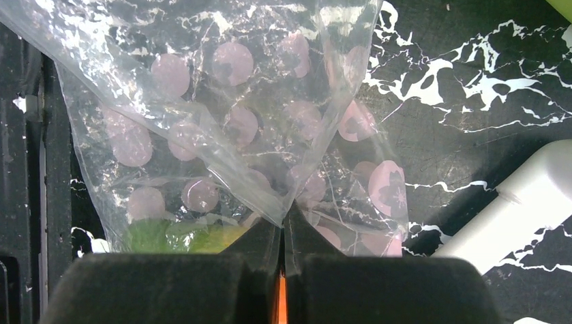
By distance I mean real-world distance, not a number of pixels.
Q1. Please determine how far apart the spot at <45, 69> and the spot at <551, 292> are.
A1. That's roughly 15.2 in.

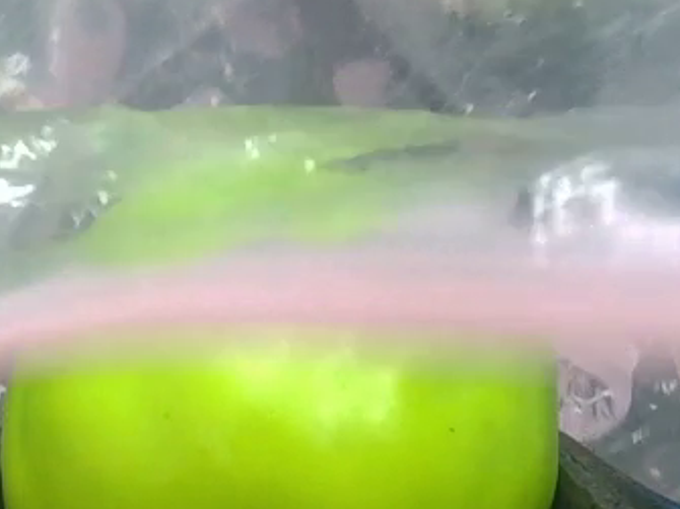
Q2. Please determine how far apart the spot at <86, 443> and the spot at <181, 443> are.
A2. That's roughly 0.6 in.

